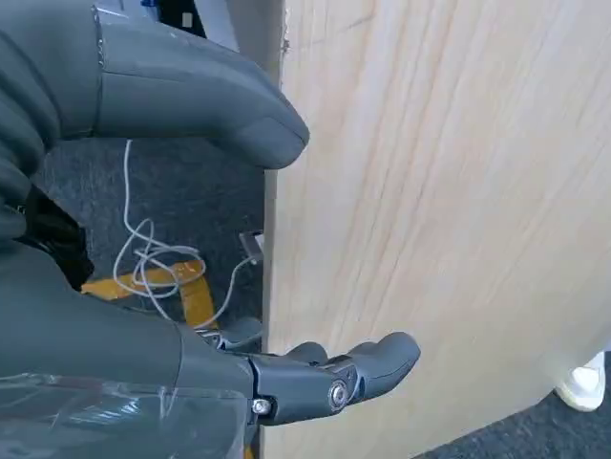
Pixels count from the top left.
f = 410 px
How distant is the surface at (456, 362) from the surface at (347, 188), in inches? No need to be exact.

13 in

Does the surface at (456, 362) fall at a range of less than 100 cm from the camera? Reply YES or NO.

YES

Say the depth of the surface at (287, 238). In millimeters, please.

212 mm

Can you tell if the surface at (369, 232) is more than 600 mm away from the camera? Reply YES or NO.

NO

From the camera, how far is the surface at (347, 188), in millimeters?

203 mm

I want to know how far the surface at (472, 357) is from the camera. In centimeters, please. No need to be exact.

45 cm

